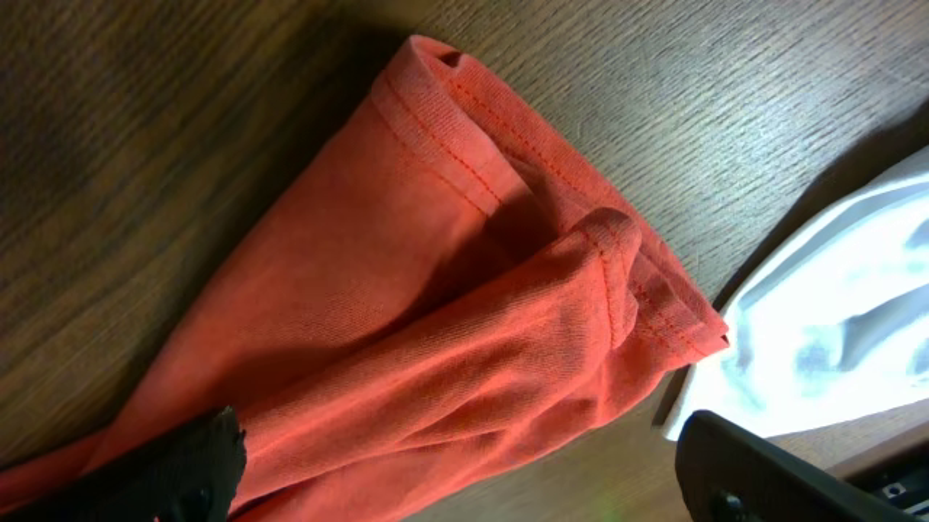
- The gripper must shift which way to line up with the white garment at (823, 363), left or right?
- Right, that's it.
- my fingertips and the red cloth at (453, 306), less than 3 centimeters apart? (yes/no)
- No
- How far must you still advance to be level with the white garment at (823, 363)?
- I'd say 86 millimeters.
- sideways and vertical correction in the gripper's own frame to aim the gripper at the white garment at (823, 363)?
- You'd move 149 millimeters right and 47 millimeters down.
